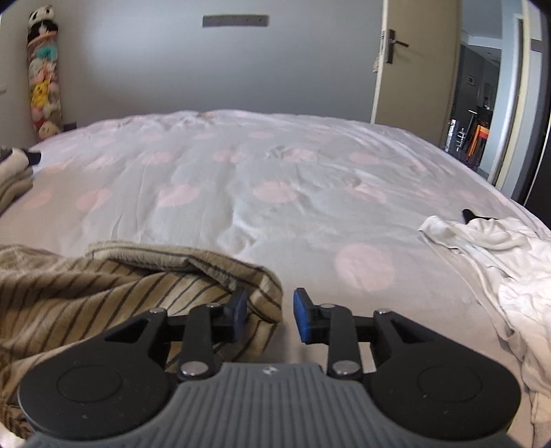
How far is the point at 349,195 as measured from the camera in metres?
0.38

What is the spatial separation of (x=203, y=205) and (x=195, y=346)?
290mm

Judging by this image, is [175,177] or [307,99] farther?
[307,99]

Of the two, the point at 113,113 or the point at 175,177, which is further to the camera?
the point at 113,113

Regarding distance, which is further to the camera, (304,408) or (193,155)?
(193,155)

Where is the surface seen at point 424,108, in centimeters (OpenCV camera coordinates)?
(112.5, -91.5, 150.5)

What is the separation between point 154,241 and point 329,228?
0.679 ft

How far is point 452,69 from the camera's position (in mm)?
1331

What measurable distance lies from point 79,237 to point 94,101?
1.85 metres

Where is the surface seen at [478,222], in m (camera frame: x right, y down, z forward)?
(0.330, -0.015, 0.313)

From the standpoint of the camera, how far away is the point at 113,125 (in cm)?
79.4

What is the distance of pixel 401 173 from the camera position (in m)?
0.48

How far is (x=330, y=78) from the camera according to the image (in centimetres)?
146.0

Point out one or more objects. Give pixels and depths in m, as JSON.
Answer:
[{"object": "bed", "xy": [258, 179], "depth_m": 0.411}]

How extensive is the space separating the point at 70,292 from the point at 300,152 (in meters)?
0.49

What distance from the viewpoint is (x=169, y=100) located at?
4.921 ft

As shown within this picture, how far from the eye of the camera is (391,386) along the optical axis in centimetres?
4.6

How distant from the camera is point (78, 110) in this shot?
1404 mm
